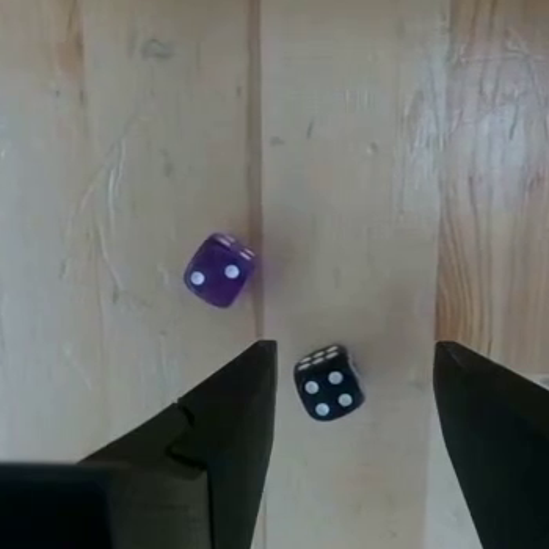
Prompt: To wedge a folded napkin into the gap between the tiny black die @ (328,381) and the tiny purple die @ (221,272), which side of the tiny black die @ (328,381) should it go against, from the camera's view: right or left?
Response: left

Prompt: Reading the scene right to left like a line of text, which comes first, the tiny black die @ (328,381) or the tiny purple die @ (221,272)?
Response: the tiny black die

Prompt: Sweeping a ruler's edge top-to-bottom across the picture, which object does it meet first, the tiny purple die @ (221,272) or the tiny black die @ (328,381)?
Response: the tiny purple die

